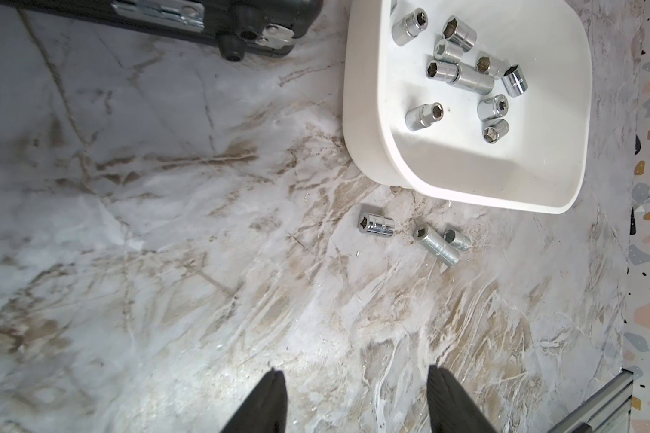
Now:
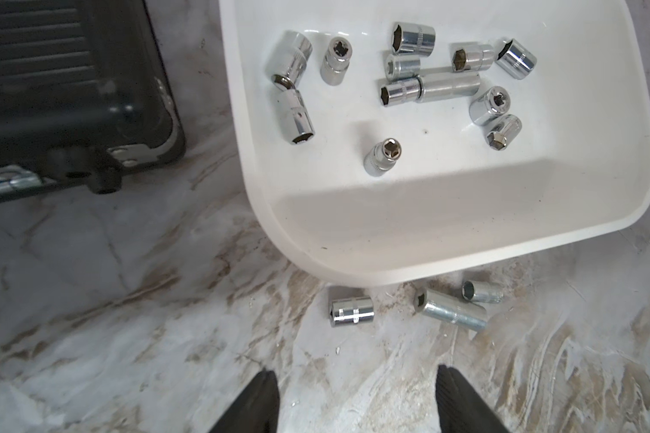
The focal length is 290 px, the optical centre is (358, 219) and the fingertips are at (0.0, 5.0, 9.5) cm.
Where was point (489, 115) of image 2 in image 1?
[491, 114]
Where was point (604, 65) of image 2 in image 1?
[568, 106]
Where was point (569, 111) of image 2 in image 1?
[537, 131]
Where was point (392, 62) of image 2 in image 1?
[444, 45]
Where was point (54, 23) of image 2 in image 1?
out of view
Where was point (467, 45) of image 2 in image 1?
[490, 56]
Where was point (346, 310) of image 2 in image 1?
[377, 223]
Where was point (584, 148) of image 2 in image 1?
[538, 160]
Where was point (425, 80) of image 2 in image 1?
[462, 69]
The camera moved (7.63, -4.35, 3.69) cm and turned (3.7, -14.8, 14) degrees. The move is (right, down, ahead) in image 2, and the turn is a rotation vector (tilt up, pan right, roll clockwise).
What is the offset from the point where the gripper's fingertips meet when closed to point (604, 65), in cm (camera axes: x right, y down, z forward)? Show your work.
In image 1: (568, 106)
Lens distortion: small, but non-square pixels can throw off triangulation
Estimated depth ≈ 19.2 cm
Right of the camera ≈ 16.3 cm
Down from the camera ≈ -9.6 cm
Offset = (right, down, depth) - fingertips = (16.3, -9.6, 19.2) - (0.0, 5.0, 9.5) = (16.3, -14.6, 9.7) cm
Between the fingers? no
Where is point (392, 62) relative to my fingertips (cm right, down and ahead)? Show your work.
In image 1: (444, 45)
Lens distortion: small
With the camera's turn undone = (444, 45) rotated by (-3.7, 14.8, -14) degrees = (480, 29)
Parallax in x = 480 - 392 = 88 px
Pixels from centre = 480 - 358 = 122 px
Depth = (focal length * move right - pixels from centre * move ahead) / parallax = (290 * 7.63 - 122 * 3.69) / 88 = (2212.7 - 450.18) / 88 = 1762.52 / 88 = 20.0 cm
Right of the camera ≈ 2.3 cm
Down from the camera ≈ -10.2 cm
Offset = (right, down, depth) - fingertips = (2.3, -10.2, 20.0) - (0.0, 5.0, 9.5) = (2.3, -15.2, 10.5) cm
Between the fingers? no
